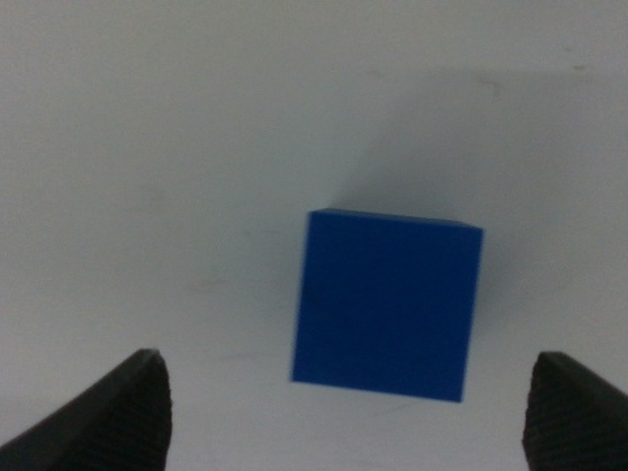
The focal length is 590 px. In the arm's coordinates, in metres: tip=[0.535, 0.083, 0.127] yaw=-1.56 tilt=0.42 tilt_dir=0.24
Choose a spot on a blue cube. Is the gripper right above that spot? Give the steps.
Blue cube: at (387, 304)
Where the gripper would land: (353, 364)
Offset right in the image ≈ 0.009 m
Offset up in the image ≈ 0.016 m
Image right, in the arm's axes = (cos(yaw), sin(yaw)) = (cos(-1.56), sin(-1.56)) = (0.011, -1.000)
Image up, in the arm's axes = (-sin(yaw), cos(yaw)) = (1.000, 0.011)
Move = offset right × image right + offset up × image up = 0.009 × (0.011, -1.000) + 0.016 × (1.000, 0.011) = (0.016, -0.009) m
Target = tip + move = (0.535, 0.083) + (0.016, -0.009) = (0.551, 0.074) m
Distance to move = √(0.016² + (-0.009)²) = 0.018 m
Lined up (within 0.02 m)? 0.018 < 0.02, so yes
